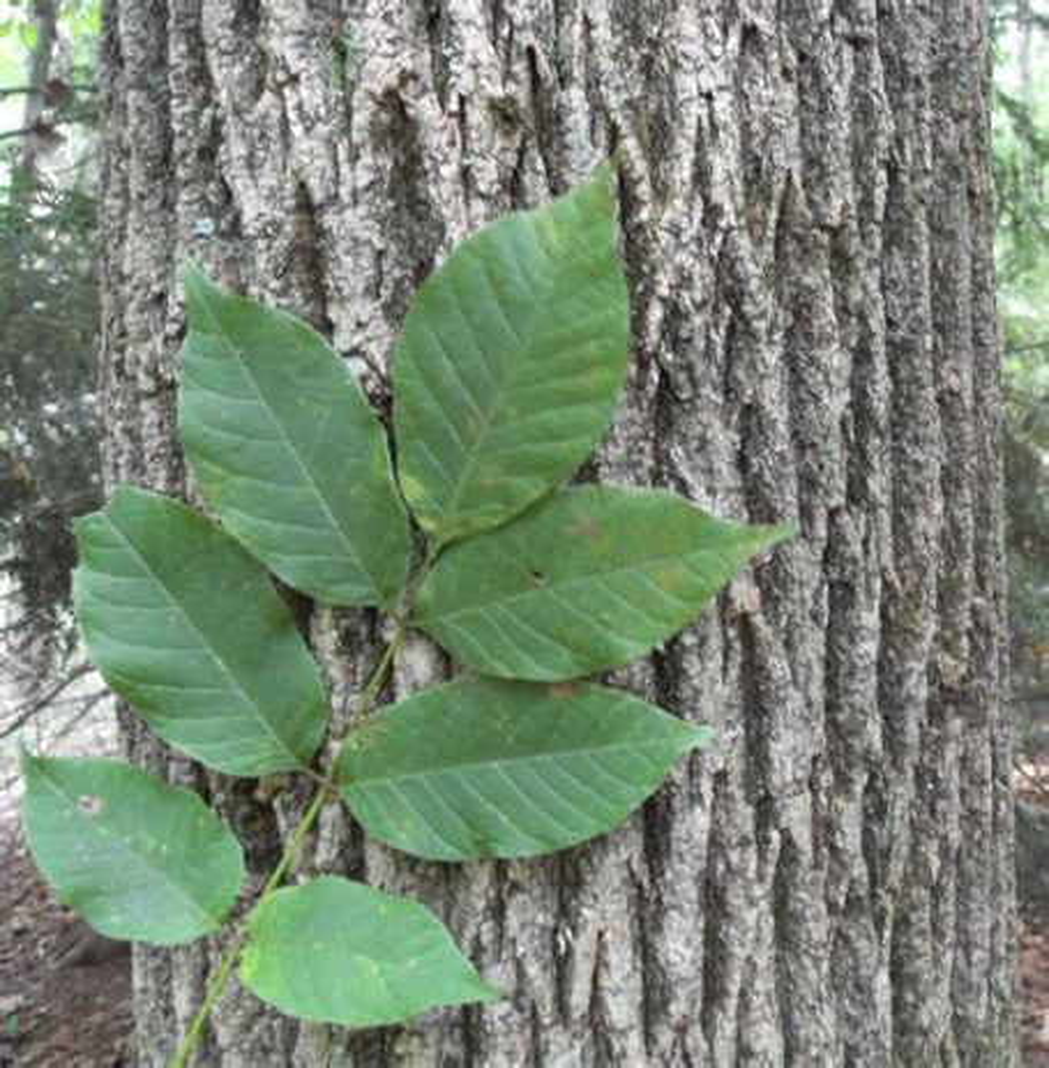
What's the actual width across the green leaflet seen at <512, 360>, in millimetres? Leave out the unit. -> 69
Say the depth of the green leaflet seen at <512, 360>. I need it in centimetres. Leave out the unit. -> 52.3
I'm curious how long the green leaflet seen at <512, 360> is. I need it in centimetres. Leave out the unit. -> 12.5
